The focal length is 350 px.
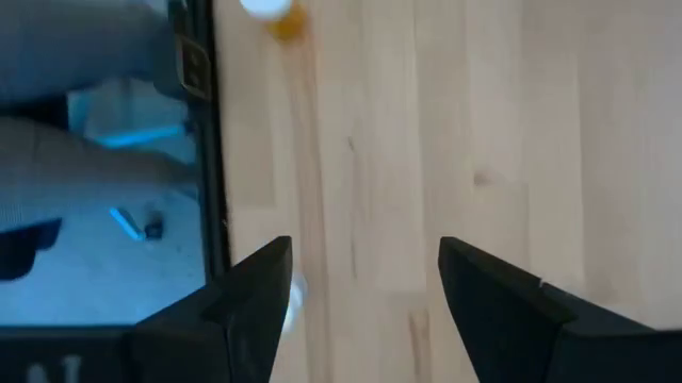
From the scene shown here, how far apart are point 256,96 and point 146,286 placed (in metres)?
0.959

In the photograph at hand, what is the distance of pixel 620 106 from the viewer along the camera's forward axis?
291 mm

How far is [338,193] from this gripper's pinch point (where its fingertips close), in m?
0.216

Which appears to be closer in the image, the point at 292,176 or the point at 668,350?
the point at 668,350

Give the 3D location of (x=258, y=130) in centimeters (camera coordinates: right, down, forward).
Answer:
(-7.5, -5.9, 33.3)

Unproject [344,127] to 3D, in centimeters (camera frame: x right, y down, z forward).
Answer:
(0.8, -6.0, 32.2)

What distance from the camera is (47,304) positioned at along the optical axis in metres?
1.098

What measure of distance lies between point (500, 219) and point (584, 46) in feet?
0.543

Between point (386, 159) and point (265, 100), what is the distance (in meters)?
0.128

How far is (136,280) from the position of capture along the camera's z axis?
3.458 feet

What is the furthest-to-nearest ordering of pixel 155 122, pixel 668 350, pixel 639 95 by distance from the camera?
pixel 155 122 > pixel 639 95 > pixel 668 350

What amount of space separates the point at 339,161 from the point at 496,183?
142 millimetres

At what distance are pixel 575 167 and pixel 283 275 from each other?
309mm

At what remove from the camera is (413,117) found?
0.313 meters

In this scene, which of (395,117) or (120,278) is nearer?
(395,117)

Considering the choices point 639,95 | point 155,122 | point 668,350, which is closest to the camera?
point 668,350

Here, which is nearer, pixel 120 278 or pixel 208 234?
pixel 208 234

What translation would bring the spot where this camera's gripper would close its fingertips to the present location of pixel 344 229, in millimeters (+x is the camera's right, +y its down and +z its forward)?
(-2, 17, 215)

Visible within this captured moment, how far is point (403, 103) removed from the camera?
314 mm

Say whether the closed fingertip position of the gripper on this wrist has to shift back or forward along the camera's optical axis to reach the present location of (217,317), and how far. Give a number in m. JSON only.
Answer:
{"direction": "back", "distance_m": 0.051}

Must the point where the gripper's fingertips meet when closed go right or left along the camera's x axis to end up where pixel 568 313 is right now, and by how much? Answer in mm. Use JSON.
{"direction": "right", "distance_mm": 29}

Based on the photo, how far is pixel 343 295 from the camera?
324 millimetres

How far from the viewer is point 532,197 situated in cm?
30.2

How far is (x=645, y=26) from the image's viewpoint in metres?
0.287

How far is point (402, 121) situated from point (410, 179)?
2.10 inches

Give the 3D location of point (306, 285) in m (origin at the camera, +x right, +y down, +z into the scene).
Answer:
(-0.028, 0.091, 0.329)

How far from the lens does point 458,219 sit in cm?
31.0
